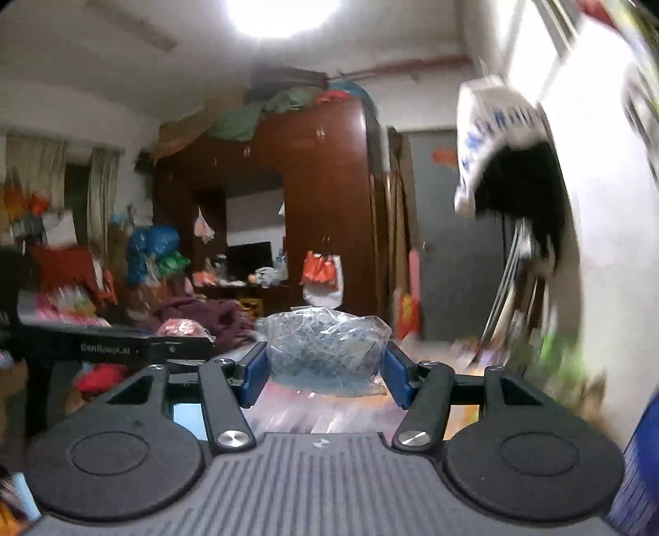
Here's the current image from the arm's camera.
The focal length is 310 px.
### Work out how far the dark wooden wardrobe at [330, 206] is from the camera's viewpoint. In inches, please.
The dark wooden wardrobe at [330, 206] sits about 98.5 inches away.

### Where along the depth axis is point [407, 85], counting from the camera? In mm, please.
Maybe 2659 millimetres.

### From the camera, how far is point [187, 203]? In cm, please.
That's 310.8 centimetres.

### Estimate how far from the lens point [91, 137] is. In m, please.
Point [91, 137] sits about 2.700 metres away.

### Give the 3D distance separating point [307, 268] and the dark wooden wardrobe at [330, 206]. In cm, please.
54.5 centimetres or so.

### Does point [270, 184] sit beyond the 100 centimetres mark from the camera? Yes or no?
Yes.

